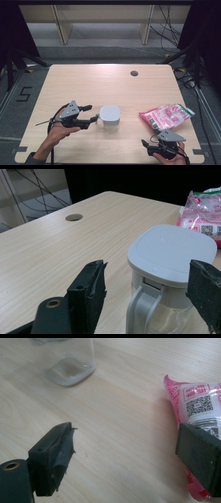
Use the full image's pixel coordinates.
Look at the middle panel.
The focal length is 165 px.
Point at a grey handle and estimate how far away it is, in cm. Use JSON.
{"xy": [140, 315], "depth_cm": 14.0}
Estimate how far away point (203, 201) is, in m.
0.393
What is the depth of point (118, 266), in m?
0.314
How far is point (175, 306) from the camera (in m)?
0.157
